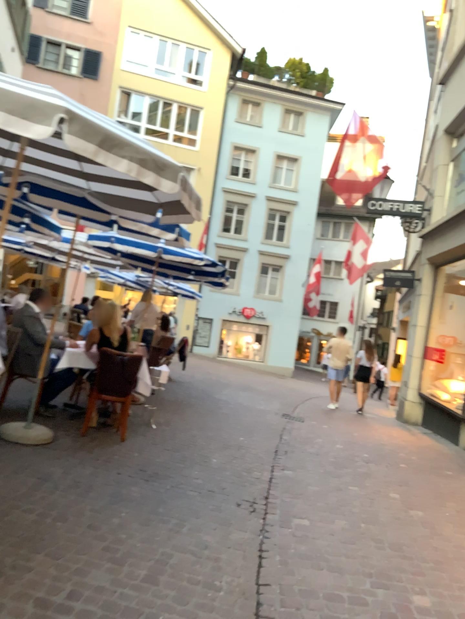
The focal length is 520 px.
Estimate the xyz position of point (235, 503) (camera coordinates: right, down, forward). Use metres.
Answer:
(0.02, 1.50, 3.89)

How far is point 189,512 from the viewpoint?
11.7ft

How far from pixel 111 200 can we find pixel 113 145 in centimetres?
163

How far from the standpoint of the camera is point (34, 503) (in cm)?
325

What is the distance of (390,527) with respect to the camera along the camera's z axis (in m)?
3.82

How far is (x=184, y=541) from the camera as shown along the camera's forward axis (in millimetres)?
3104

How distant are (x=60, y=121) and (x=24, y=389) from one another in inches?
131

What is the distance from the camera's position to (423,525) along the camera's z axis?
13.0 ft

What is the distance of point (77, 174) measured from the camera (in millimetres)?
3598

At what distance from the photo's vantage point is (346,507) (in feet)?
13.5

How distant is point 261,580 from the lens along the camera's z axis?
282cm

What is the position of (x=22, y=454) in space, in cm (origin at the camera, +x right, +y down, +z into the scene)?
(-166, 120, 410)

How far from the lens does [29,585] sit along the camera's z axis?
2.36 m

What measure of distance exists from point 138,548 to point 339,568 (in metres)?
1.19

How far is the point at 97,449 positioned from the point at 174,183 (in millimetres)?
3004

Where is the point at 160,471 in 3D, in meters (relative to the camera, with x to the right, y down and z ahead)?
(-0.59, 1.40, 4.28)
